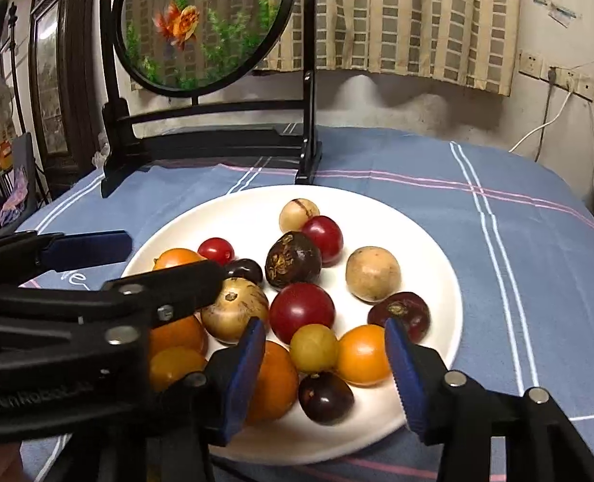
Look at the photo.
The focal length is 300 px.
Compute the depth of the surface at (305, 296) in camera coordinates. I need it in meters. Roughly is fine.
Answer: Somewhere near 0.17 meters.
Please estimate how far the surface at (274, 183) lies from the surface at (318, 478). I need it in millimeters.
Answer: Roughly 340 millimeters in a straight line.
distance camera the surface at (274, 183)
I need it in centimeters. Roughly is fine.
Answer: 39 centimeters, roughly.
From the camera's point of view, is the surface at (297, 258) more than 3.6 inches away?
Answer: Yep
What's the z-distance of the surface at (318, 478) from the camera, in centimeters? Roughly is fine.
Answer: The camera is 12 centimeters from the surface at (318, 478).
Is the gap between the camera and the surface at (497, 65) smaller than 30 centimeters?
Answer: Nope
